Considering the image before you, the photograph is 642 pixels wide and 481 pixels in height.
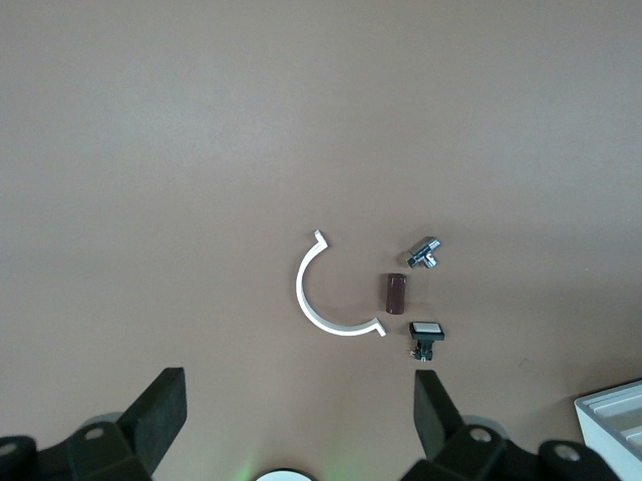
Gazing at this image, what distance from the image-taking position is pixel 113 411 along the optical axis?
693mm

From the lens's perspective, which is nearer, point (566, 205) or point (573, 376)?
point (566, 205)

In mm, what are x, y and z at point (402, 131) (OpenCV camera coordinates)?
(119, -171, 587)

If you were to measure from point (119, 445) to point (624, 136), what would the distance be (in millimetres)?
729

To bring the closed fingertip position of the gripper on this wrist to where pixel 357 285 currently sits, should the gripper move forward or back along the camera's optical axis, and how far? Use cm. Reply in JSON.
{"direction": "forward", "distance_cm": 47.1}

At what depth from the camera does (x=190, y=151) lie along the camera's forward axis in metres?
0.600

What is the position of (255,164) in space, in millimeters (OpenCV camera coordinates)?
(-107, -124, 602)

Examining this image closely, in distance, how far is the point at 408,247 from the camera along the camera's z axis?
0.621 meters

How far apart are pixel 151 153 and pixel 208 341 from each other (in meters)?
0.320

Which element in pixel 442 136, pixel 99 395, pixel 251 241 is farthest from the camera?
pixel 99 395

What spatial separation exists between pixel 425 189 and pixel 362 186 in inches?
3.86

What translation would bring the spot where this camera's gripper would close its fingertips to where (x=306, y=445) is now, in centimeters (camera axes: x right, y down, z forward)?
(-2.2, 29.9, 53.2)

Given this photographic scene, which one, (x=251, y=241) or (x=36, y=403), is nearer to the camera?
(x=251, y=241)

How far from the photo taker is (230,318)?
0.652m

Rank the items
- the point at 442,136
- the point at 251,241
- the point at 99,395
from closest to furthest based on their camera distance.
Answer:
the point at 442,136 < the point at 251,241 < the point at 99,395

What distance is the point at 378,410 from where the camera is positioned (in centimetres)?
67.9

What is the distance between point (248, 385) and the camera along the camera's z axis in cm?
67.5

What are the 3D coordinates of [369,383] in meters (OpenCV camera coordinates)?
(0.078, 0.239, 0.669)

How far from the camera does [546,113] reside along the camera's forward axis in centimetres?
57.6

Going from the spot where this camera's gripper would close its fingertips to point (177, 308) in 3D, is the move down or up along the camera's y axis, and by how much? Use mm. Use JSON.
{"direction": "down", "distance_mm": 44}

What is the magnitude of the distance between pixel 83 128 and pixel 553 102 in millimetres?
714

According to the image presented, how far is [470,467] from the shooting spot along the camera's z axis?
92 millimetres

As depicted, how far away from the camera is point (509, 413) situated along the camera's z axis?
0.675 meters

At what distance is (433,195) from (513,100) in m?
0.180

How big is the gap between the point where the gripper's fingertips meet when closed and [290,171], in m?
0.474

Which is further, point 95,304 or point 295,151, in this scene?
point 95,304

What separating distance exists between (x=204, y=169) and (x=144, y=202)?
11.1cm
